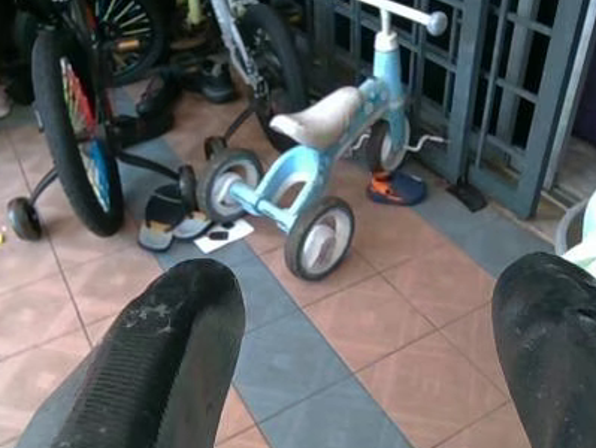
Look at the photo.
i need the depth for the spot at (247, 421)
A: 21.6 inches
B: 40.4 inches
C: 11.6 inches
B
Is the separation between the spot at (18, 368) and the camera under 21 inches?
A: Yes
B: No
B
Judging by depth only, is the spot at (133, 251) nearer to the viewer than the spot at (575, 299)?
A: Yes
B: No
B
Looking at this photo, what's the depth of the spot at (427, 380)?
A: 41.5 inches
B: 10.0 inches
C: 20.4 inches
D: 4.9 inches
A
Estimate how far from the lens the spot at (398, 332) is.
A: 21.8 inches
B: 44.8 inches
B
